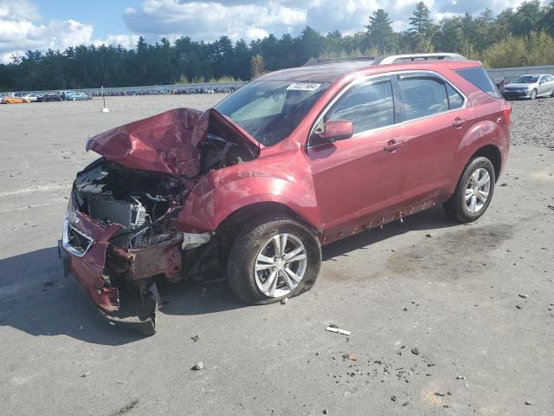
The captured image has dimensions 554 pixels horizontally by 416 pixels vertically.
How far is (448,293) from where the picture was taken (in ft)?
14.0

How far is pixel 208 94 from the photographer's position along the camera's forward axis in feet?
188

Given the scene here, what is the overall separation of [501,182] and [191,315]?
618 cm

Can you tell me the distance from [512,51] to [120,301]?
197ft

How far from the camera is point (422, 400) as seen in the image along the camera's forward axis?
2.94 meters

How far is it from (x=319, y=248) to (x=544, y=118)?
1677 cm

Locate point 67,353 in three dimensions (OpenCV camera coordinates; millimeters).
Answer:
(-1566, 1082, 3619)

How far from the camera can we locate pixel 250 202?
12.8 ft

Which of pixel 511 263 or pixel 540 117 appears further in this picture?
pixel 540 117

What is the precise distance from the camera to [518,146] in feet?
37.4

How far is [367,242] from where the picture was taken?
5570mm

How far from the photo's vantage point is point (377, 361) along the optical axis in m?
3.33

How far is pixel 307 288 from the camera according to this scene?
4402 mm

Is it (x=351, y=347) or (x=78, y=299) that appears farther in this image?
(x=78, y=299)

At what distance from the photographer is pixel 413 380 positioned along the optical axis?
3119 mm

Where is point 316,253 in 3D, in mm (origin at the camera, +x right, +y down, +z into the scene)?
(350, 404, 4312)

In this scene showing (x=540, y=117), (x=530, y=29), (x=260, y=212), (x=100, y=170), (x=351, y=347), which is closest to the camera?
(x=351, y=347)

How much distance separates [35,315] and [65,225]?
83 cm

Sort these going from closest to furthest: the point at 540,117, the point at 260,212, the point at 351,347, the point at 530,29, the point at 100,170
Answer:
the point at 351,347 → the point at 260,212 → the point at 100,170 → the point at 540,117 → the point at 530,29

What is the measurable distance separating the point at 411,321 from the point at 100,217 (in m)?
2.81

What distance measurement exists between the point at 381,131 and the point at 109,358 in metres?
3.16

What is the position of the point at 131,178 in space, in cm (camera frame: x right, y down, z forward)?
(-143, -29, 475)

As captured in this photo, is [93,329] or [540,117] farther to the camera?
[540,117]
